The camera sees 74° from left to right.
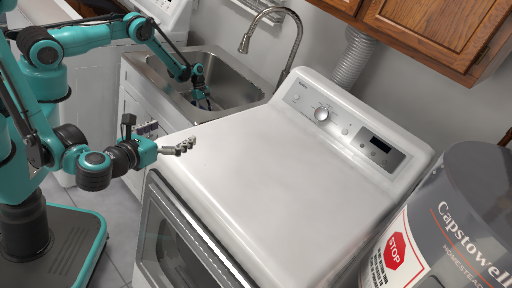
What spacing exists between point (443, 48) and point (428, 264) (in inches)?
24.27

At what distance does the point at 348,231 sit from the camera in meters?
1.025

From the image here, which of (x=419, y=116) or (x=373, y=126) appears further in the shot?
(x=419, y=116)

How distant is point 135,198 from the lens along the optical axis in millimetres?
2093

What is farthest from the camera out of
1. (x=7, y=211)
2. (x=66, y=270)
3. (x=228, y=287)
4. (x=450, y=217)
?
(x=66, y=270)

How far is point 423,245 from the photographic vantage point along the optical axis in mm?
839

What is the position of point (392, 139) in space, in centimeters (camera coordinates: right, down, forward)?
(49.6, -1.6, 122.7)

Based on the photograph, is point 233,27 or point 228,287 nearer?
point 228,287

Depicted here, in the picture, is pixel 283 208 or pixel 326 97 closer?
pixel 283 208

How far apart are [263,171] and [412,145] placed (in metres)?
0.540

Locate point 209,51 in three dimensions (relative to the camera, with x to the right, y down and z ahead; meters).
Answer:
(-0.264, -0.526, 1.922)

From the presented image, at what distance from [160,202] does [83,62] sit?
896 mm

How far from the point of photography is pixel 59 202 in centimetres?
192.0

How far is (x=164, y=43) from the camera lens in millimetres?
1841

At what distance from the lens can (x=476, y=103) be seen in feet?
4.123

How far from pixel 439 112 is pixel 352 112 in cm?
36.3

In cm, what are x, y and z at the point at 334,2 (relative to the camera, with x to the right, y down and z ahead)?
(27.6, -49.8, 119.0)

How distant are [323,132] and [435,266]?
66.9cm

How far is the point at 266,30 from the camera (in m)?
1.843

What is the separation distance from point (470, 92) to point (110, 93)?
166.3 centimetres

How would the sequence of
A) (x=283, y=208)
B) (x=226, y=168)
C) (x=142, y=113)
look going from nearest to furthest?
(x=283, y=208) < (x=226, y=168) < (x=142, y=113)

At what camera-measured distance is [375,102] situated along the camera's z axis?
5.003 feet

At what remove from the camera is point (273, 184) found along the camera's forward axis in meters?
1.098
